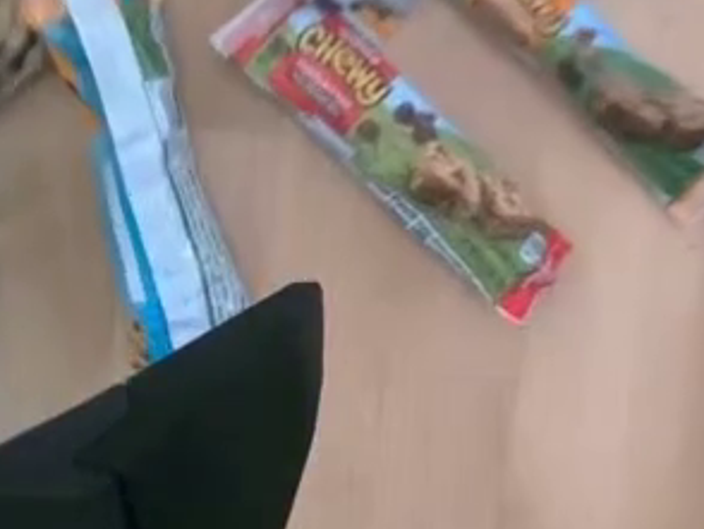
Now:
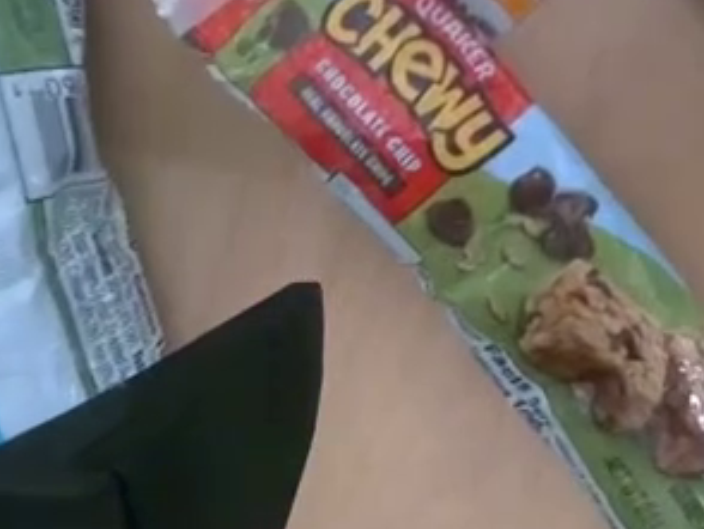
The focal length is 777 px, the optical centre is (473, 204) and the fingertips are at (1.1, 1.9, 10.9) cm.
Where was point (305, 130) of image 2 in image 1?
[295, 94]
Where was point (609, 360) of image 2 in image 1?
[453, 185]
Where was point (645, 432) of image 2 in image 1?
[476, 218]
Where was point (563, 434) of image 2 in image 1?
[437, 235]
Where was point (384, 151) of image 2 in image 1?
[334, 100]
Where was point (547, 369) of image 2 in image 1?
[424, 199]
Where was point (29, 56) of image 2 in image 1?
[155, 73]
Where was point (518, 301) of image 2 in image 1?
[406, 165]
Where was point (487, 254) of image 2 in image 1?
[387, 145]
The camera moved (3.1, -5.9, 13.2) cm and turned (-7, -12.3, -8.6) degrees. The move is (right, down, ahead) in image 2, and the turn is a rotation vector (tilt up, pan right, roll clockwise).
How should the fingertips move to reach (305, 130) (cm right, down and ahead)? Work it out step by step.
In image 1: (295, 94)
Lens distortion: small
Corrected for the turn = (295, 94) rotated by (7, 12.3, 8.6) degrees = (488, -15)
Disparity in x = 488 - 305 = 183 px
Pixels from centre = 488 - 473 = 15 px
Depth = (focal length · move right - pixels from centre · move ahead) / disparity = (777 · 3.1 - 15 · 13.2) / 183 = (2408.7 - 198) / 183 = 2210.7 / 183 = 12.1 cm
Right of the camera = (x - centre x) · depth / focal length = (305 - 473) · 12.1 / 777 = -2.6 cm
Down from the camera = (y - centre y) · depth / focal length = (130 - 204) · 12.1 / 777 = -1.2 cm
From the fingertips = (right, down, depth) - fingertips = (-2.6, -1.2, 12.1) - (1.1, 1.9, 10.9) = (-3.7, -3.1, 1.2) cm
If I closed now, would that point be between the fingertips? no
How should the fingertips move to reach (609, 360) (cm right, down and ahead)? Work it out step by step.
In image 1: (453, 185)
Lens distortion: small
Corrected for the turn = (453, 185) rotated by (7, 12.3, 8.6) degrees = (632, 98)
Disparity in y = 98 - 360 = -262 px
Pixels from centre = 98 - 204 = -106 px
Depth = (focal length · move down - pixels from centre · move ahead) / disparity = (777 · (-5.9) - (-106) · 13.2) / (-262) = (-4584.3 - (-1399.2)) / (-262) = -3185.1 / (-262) = 12.2 cm
Right of the camera = (x - centre x) · depth / focal length = (609 - 473) · 12.2 / 777 = 2.1 cm
Down from the camera = (y - centre y) · depth / focal length = (360 - 204) · 12.2 / 777 = 2.4 cm
From the fingertips = (right, down, depth) - fingertips = (2.1, 2.4, 12.2) - (1.1, 1.9, 10.9) = (1.0, 0.5, 1.3) cm
If I closed now, would that point be between the fingertips? maybe
